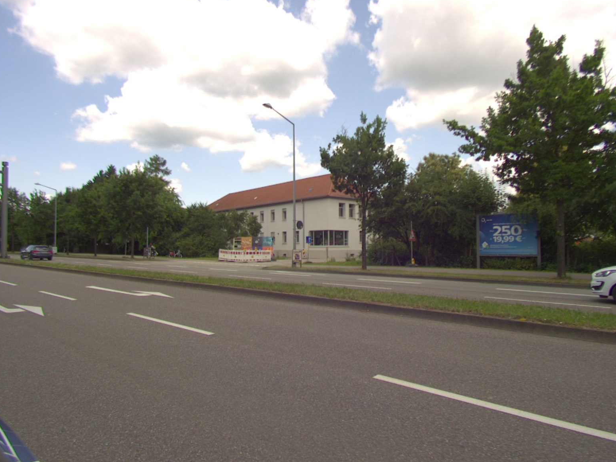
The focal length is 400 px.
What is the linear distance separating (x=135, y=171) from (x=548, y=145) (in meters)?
38.7

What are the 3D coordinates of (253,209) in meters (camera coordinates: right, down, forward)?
(-9.13, -3.51, 67.25)

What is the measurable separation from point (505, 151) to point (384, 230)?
1417cm

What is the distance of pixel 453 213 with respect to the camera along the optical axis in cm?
2708

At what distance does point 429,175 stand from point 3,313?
27461 millimetres

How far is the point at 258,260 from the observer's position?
37559 mm

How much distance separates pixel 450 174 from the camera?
29.0 m

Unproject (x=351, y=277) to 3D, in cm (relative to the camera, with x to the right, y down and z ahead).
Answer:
(204, 214, 1858)

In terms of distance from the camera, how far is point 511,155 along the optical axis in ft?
54.8

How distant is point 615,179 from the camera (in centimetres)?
1588

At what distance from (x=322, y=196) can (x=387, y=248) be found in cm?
1981

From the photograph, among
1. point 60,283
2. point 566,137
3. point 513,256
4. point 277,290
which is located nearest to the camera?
point 277,290

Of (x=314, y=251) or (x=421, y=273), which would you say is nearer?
(x=421, y=273)

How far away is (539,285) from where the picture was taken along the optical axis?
1494 cm

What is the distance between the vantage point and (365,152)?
21.7 metres

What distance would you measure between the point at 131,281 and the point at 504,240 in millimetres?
22016

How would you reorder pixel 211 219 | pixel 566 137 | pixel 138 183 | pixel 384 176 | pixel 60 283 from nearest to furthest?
pixel 60 283, pixel 566 137, pixel 384 176, pixel 138 183, pixel 211 219

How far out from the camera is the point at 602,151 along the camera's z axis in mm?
14836

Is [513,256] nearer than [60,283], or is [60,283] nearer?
[60,283]

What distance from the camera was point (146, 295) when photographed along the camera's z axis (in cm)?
1075

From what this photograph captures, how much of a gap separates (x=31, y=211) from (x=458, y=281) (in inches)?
2912

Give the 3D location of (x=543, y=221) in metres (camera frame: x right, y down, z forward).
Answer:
(13.91, -0.53, 23.23)

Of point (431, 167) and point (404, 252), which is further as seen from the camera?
point (404, 252)
